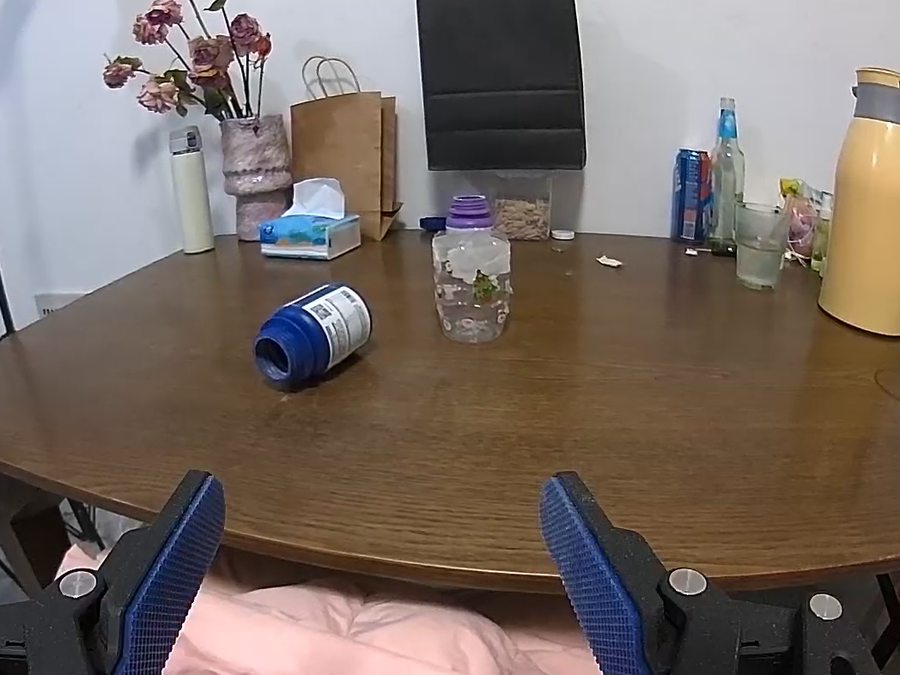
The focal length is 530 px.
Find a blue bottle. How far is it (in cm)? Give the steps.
Location: (316, 331)
Opposite edges: (258, 370), (363, 300)
Size in the image = sqrt((363 - 258)**2 + (370 - 300)**2) = 126 px
Real size ~ 10.5 cm
Depth = focal length * real size / size in the image = 530 * 10.5 / 126 = 44.2 cm
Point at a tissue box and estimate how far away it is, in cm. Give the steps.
Location: (302, 238)
Opposite edges: (258, 239), (360, 236)
Size in the image = sqrt((360 - 258)**2 + (239 - 236)**2) = 102 px
Real size ~ 16.4 cm
Depth = focal length * real size / size in the image = 530 * 16.4 / 102 = 85.2 cm
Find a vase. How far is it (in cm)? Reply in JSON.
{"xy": [254, 145], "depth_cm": 90.2}
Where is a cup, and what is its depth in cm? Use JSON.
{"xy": [760, 226], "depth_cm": 54.9}
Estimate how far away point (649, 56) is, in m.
0.744
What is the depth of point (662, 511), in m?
0.252
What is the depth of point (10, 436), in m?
0.361
